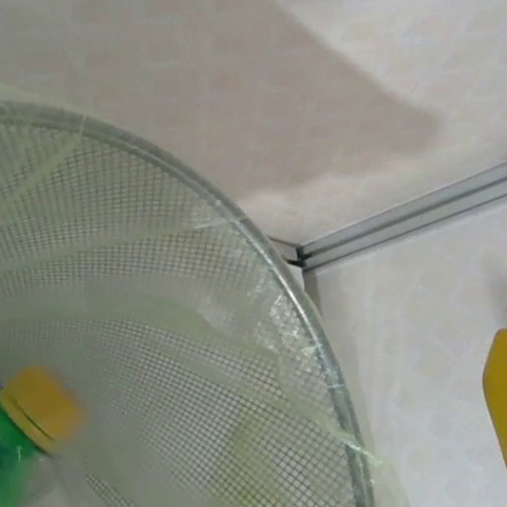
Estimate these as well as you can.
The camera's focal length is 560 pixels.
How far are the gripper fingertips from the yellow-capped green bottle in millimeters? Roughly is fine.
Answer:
272 millimeters.
